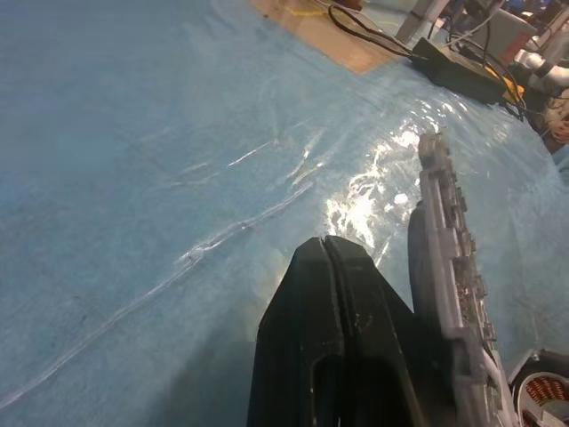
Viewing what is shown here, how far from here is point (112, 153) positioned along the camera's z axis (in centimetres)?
16.9

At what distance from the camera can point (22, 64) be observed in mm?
190

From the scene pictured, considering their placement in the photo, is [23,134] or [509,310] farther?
[509,310]

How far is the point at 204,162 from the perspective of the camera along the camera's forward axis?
0.193 meters

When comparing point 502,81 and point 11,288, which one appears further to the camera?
point 502,81

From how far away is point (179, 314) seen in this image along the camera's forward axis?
0.125 m

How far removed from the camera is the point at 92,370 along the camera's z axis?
10.1cm

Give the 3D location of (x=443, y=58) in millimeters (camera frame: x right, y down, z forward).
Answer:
(264, -272, 580)

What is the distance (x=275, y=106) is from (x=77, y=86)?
0.141 metres

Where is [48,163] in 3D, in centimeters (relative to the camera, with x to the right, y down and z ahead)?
(-10.3, -2.4, 14.8)

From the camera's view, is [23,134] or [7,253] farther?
[23,134]

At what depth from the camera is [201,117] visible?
22.5 centimetres

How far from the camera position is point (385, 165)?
286 millimetres

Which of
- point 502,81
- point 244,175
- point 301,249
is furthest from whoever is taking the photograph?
point 502,81

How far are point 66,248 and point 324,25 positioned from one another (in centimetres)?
59.9

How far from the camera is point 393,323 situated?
66 millimetres

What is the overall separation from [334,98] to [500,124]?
390 millimetres

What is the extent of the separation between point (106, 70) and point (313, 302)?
0.738ft

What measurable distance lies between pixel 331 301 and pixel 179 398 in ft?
0.226

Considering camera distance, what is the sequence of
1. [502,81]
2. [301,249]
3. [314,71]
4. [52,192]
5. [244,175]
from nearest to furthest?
[301,249], [52,192], [244,175], [314,71], [502,81]

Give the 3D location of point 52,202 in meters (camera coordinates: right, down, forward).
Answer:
(-0.092, -0.007, 0.136)

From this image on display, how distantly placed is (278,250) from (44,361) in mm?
100

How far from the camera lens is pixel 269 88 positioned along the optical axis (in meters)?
0.304
